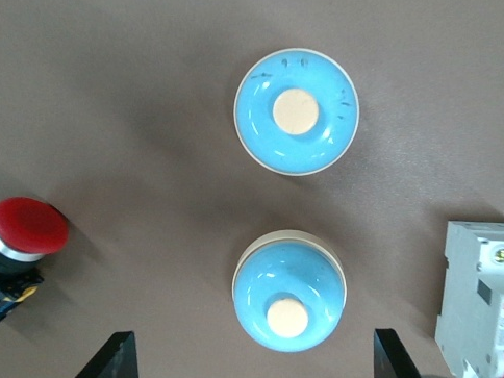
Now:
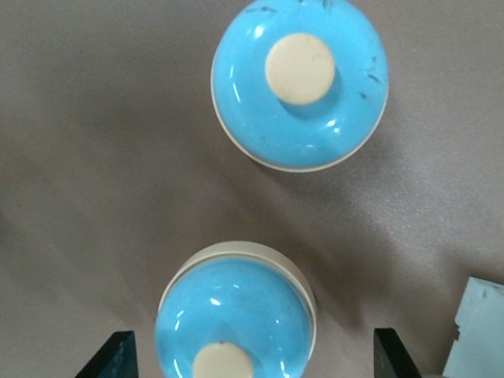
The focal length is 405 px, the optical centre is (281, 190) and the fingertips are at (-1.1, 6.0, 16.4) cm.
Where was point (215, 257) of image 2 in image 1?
[263, 245]
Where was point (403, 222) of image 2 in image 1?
[391, 192]
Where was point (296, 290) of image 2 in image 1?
[324, 255]
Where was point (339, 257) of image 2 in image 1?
[351, 226]
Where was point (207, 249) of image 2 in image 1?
[257, 240]
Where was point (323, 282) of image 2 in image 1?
[343, 247]
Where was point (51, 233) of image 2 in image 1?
[143, 254]
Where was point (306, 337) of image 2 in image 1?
[339, 287]
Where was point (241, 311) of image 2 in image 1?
[290, 276]
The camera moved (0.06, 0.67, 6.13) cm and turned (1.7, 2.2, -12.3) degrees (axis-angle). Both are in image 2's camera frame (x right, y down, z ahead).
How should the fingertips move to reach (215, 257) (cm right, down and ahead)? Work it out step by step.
Same point in image 1: (263, 245)
Lens distortion: small
Corrected for the turn = (263, 245) rotated by (-1.7, -2.2, 12.3) degrees = (235, 251)
Parallax in x = 235 - 215 = 20 px
Pixels from centre = 235 - 281 = -46 px
Depth = (focal length * move right - pixels from centre * move ahead) / parallax = (405 * 0.06 - (-46) * 6.13) / 20 = (24.3 - (-281.98)) / 20 = 306.28 / 20 = 15.3 cm
Right of the camera = (x - centre x) * depth / focal length = (215 - 281) * 15.3 / 405 = -2.5 cm
Down from the camera = (y - centre y) * depth / focal length = (257 - 190) * 15.3 / 405 = 2.5 cm
Offset = (right, down, depth) - fingertips = (-2.5, 2.5, 15.3) - (-1.1, 6.0, 16.4) = (-1.4, -3.5, -1.1) cm
Would the fingertips close on that exact spot? no
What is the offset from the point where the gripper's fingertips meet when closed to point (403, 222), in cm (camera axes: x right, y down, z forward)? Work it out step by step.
Same point in image 1: (391, 192)
Lens distortion: small
Corrected for the turn = (391, 192) rotated by (-1.7, -2.2, 12.3) degrees = (371, 225)
Parallax in x = 371 - 403 = -32 px
Pixels from centre = 371 - 281 = 90 px
Depth = (focal length * move right - pixels from centre * move ahead) / parallax = (405 * 0.06 - 90 * 6.13) / (-32) = (24.3 - 551.7) / (-32) = -527.4 / (-32) = 16.5 cm
Right of the camera = (x - centre x) * depth / focal length = (403 - 281) * 16.5 / 405 = 5.0 cm
Down from the camera = (y - centre y) * depth / focal length = (222 - 190) * 16.5 / 405 = 1.3 cm
Offset = (right, down, depth) - fingertips = (5.0, 1.3, 16.5) - (-1.1, 6.0, 16.4) = (6.1, -4.7, 0.1) cm
Would the fingertips close on that exact spot? no
